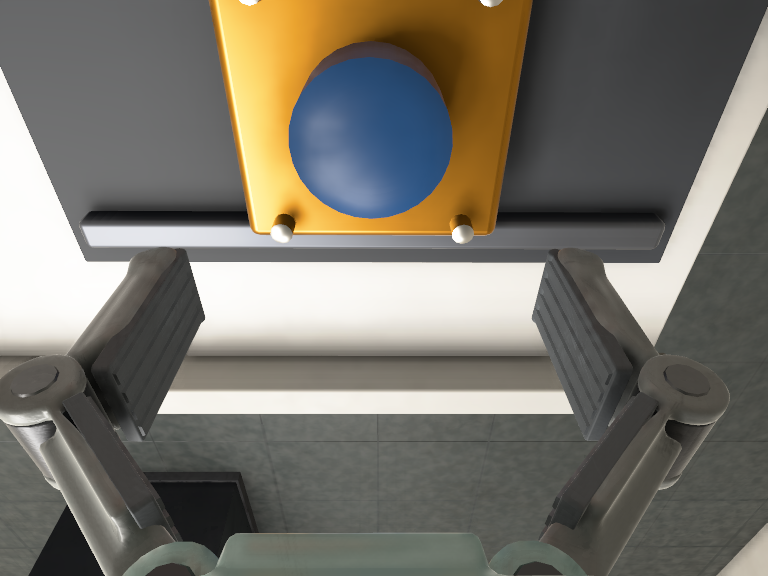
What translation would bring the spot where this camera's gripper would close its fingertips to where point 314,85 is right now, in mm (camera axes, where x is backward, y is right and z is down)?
(6, -14, -53)

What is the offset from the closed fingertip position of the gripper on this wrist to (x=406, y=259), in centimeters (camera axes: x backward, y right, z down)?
(-8.8, 1.5, -1.2)

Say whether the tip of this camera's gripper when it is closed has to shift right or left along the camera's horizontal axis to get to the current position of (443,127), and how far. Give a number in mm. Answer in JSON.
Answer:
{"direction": "right", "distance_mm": 21}

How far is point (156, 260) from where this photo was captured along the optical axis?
12.1 centimetres

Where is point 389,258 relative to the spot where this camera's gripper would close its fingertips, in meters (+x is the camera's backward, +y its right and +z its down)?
(-0.088, 0.007, -0.012)

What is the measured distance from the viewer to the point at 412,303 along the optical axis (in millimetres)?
246

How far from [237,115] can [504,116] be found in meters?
0.087

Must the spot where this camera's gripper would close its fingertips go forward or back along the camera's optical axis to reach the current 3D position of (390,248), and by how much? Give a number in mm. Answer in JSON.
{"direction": "forward", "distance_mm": 74}

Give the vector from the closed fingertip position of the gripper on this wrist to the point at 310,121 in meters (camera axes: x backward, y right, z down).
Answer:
(0.003, -0.016, -0.045)

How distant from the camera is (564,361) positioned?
11.8 centimetres

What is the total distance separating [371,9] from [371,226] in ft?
0.235

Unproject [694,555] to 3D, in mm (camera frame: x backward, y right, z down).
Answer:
(-2388, 1542, 1329)

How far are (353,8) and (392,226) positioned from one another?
0.073 meters

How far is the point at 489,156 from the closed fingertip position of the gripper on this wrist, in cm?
6.7

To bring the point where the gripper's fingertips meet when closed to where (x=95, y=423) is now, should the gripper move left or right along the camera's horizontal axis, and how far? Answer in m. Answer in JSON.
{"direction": "left", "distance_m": 0.046}

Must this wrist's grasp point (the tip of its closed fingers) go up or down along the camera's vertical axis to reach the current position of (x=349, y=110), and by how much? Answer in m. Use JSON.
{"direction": "up", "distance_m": 0.047}

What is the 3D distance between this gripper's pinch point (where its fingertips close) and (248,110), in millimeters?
71

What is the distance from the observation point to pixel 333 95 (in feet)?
0.423

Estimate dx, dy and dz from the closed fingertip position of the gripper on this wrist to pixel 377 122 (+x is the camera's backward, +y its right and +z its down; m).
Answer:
(0.004, 0.003, -0.044)

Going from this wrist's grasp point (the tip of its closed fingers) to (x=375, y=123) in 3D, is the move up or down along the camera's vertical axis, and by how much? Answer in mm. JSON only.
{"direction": "up", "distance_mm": 44}
